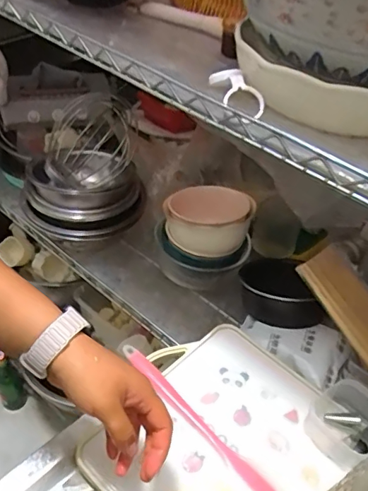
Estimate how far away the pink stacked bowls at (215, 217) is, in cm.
67.5
